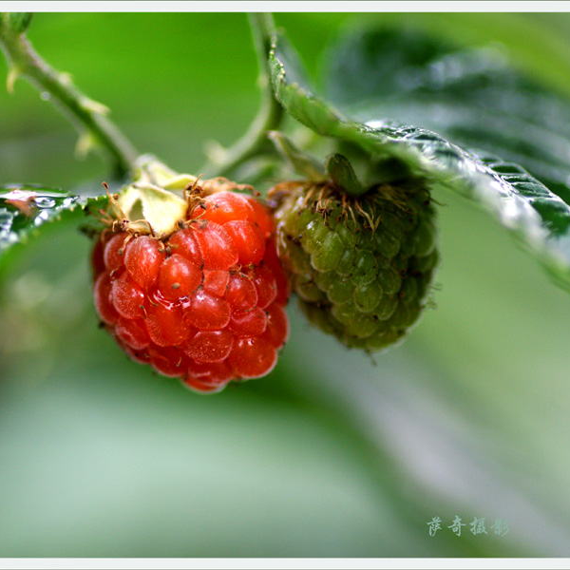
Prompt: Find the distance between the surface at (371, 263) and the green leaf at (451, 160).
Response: 12 mm.

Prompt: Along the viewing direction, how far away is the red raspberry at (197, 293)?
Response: 60 mm.

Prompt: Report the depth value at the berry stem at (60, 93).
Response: 69 mm.

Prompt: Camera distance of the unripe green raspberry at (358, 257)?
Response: 62 mm.

